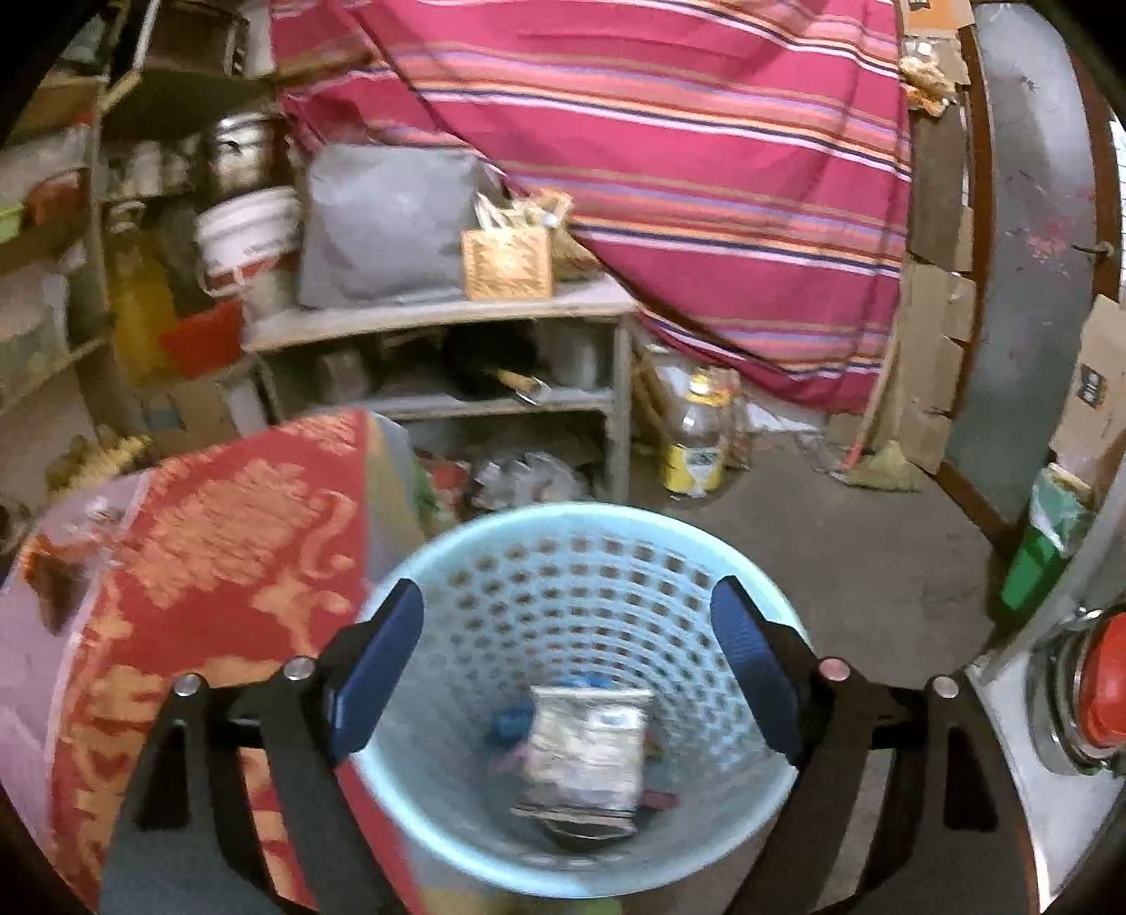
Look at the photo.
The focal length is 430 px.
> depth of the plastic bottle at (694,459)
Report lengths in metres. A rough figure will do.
I'd say 1.02 m.
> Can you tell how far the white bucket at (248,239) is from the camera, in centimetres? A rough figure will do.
Maybe 71 cm.
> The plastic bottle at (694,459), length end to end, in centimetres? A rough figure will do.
31 cm or so.
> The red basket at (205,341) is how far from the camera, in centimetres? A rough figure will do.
Roughly 64 cm from the viewpoint.
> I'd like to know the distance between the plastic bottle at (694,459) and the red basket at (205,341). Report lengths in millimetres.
Roughly 1147 mm in a straight line.
